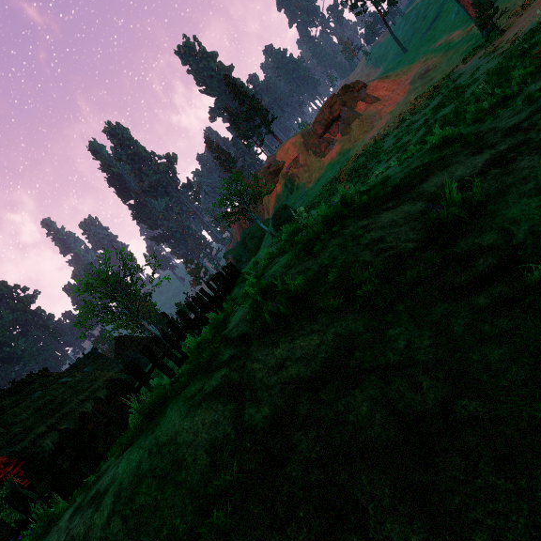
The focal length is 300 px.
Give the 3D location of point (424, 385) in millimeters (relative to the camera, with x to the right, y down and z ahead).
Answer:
(1214, 901, 2421)

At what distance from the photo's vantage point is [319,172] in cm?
4469

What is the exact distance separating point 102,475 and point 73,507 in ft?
1.60

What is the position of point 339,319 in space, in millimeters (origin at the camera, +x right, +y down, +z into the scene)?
(798, 559, 3499)

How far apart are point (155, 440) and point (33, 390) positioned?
22.7 meters

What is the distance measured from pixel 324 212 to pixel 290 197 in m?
44.2

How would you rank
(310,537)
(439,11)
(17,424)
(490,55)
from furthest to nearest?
1. (439,11)
2. (490,55)
3. (17,424)
4. (310,537)

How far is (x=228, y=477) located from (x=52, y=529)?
4218 millimetres

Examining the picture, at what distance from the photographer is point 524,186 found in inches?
148

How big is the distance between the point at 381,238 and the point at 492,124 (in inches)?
183

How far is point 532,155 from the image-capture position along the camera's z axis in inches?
169

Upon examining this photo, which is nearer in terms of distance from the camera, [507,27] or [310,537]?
[310,537]

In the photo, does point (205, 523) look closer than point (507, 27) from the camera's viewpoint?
Yes

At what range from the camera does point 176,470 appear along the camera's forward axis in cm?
306

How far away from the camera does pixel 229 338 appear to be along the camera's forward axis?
449cm

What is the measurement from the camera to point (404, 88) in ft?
127

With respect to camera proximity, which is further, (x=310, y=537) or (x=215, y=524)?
(x=215, y=524)

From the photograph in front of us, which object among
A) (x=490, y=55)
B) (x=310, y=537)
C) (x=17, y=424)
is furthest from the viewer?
(x=490, y=55)

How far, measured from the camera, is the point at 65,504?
5463 millimetres

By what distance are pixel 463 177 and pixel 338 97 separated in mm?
47029

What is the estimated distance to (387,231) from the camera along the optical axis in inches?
179

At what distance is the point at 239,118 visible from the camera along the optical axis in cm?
6543

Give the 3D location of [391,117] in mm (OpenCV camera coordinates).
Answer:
(14088, -17867, 34372)
